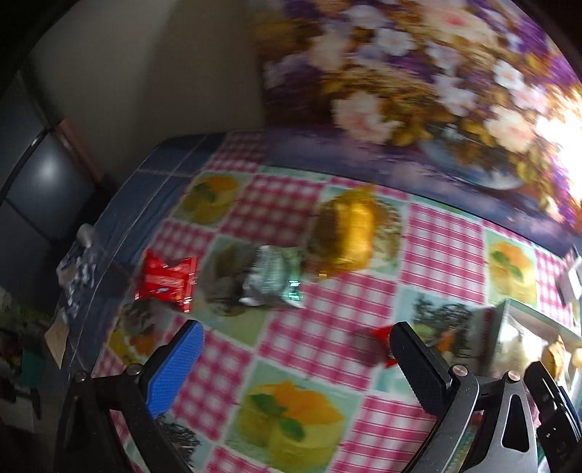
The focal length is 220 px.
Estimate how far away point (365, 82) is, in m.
0.198
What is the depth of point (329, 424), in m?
0.174
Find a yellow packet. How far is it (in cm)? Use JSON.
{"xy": [345, 232], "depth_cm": 22.0}
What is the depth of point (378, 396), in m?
0.179
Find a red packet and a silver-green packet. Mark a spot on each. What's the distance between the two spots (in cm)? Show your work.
Red packet: at (165, 278), depth ≈ 24.3 cm
Silver-green packet: at (272, 278), depth ≈ 23.0 cm
Offset across the image ≈ 13.7 cm
Depth offset = 24.3 − 23.0 = 1.3 cm
Total distance = √(offset across the image² + depth offset²) = √(13.7² + 1.3²) = 13.8 cm
